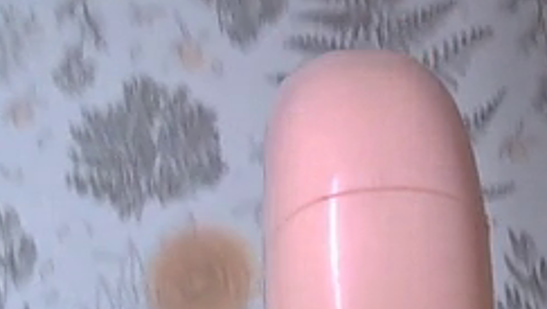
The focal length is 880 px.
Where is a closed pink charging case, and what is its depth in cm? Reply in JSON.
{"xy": [377, 298], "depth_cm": 7.1}
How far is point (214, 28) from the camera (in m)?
0.380
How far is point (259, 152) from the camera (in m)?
0.359
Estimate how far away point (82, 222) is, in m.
0.340
